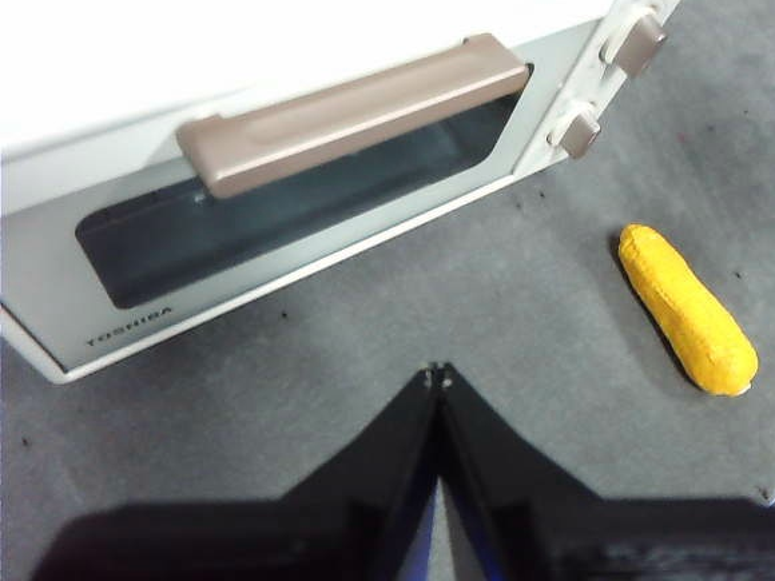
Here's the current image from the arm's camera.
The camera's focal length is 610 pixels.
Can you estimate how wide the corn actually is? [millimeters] 42 mm
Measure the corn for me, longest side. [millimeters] 134 mm
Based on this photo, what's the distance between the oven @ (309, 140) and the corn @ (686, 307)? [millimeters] 296 mm
